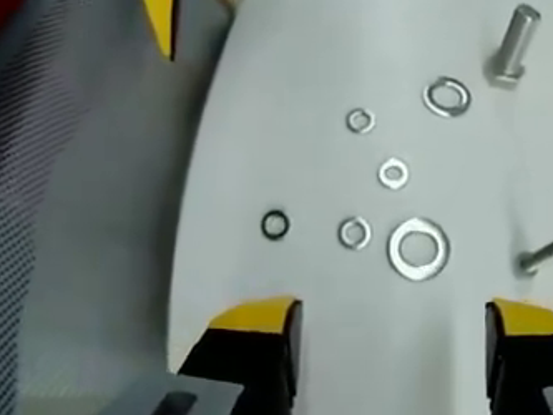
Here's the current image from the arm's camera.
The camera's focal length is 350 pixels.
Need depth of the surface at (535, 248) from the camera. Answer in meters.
approximately 0.169m
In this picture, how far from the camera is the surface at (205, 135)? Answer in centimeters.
approximately 25.2cm
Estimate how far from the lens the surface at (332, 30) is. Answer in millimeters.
approximately 265mm
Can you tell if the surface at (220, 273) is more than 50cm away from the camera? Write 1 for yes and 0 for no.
0
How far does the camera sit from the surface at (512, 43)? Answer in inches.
approximately 6.9in
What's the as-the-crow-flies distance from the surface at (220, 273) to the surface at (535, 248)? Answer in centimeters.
approximately 19.2cm
